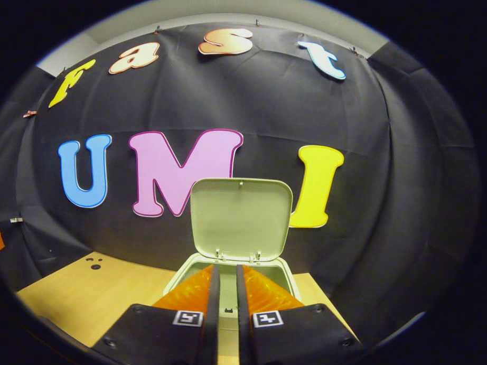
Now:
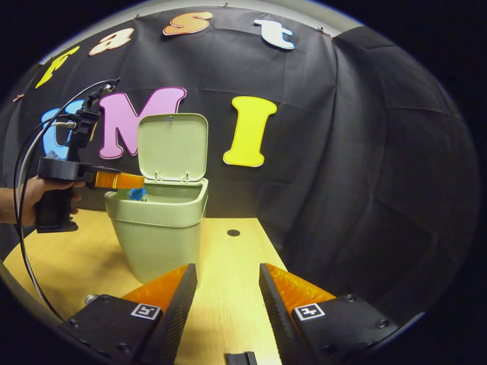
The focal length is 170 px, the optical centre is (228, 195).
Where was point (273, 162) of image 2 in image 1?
[333, 217]
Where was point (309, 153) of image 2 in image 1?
[369, 204]
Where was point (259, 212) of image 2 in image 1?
[313, 267]
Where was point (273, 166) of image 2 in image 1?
[333, 220]
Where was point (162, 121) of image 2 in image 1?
[228, 189]
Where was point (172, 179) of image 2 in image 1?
[239, 259]
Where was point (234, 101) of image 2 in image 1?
[301, 152]
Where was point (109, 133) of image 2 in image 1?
[144, 185]
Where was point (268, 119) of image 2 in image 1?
[335, 173]
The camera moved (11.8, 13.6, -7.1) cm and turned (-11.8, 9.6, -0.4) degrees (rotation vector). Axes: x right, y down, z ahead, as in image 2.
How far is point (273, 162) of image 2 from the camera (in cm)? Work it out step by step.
Same point in image 1: (333, 217)
Lens distortion: too large to triangulate
Depth by eye ≈ 65.9 cm
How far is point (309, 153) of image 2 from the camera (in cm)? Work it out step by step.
Same point in image 1: (369, 204)
Lens distortion: too large to triangulate
Depth by eye ≈ 64.7 cm
